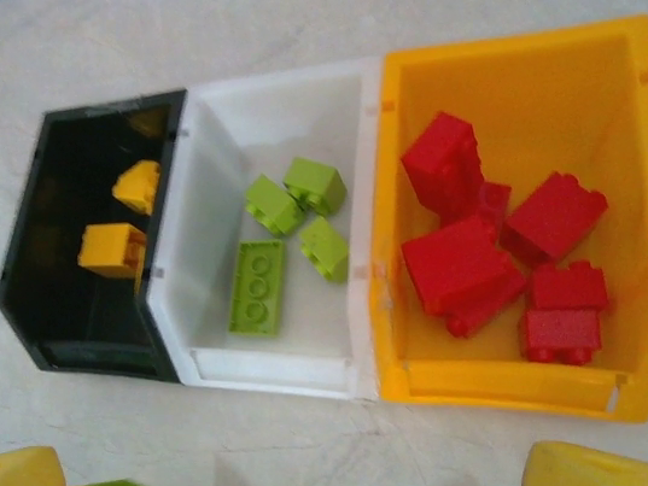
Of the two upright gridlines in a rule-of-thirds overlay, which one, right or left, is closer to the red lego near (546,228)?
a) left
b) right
b) right
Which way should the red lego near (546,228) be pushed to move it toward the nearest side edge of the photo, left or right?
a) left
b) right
b) right
